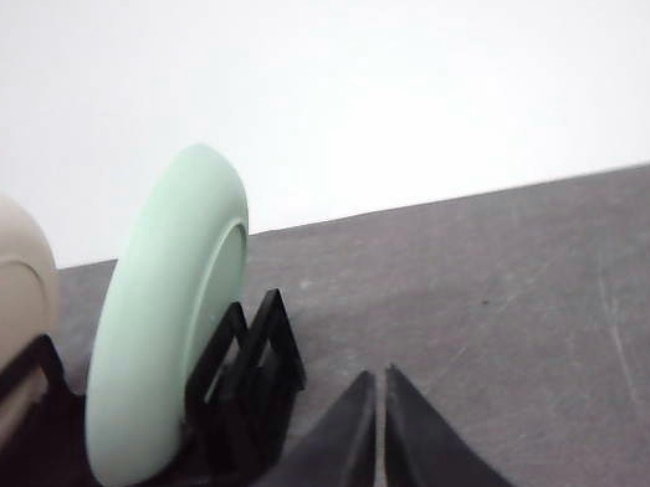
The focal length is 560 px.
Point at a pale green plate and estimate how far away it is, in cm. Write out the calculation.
Location: (175, 281)
Opposite edges: (99, 482), (225, 159)
Size in pixels = sqrt((225 - 99)^2 + (482 - 159)^2) = 347 px
Actual size: about 17.7 cm
Depth = focal length * actual size / size in pixels = 560 * 17.7 / 347 = 28.6 cm
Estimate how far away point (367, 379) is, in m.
0.119
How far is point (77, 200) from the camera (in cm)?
74.5
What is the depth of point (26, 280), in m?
0.374
